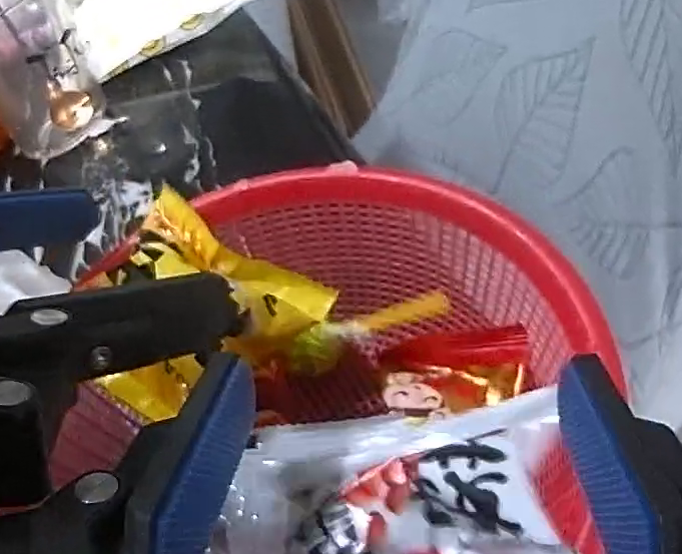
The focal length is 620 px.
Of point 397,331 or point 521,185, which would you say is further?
point 521,185

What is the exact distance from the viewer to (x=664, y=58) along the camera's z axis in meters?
0.343

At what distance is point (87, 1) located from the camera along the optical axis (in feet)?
1.438

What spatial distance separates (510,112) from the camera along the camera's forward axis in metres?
0.483

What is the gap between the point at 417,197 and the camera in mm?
192

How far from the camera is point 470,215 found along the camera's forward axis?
7.15 inches

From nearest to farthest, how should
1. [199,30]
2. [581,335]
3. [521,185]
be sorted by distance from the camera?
[581,335] < [199,30] < [521,185]

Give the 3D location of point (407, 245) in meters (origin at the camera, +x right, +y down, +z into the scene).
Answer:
(0.022, -0.010, 0.201)

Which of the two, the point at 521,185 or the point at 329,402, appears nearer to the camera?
the point at 329,402

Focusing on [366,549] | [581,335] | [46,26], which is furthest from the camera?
[46,26]

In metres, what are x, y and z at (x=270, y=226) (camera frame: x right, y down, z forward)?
(-0.024, -0.017, 0.213)

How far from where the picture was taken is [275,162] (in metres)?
0.313

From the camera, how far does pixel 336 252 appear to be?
0.215 metres

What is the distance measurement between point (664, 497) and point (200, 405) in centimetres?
7.5

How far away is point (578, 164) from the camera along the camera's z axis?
43.0 cm

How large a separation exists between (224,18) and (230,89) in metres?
0.080

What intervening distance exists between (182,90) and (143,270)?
0.841ft

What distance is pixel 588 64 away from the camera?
40.0 cm

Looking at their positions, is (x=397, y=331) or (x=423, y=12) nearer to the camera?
(x=397, y=331)

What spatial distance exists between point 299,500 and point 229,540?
0.022 meters

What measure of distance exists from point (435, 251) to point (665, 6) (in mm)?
276

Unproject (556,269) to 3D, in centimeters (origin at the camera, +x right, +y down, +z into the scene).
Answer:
(5.7, -0.1, 15.7)

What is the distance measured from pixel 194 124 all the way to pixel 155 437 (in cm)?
29.2
